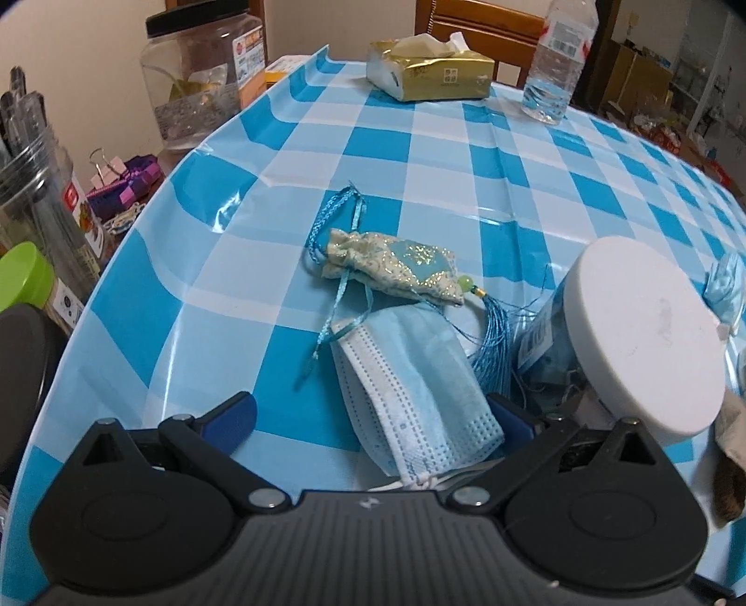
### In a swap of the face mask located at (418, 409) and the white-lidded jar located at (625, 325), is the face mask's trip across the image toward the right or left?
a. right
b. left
a

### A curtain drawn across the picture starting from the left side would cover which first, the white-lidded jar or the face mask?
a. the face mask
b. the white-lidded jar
a

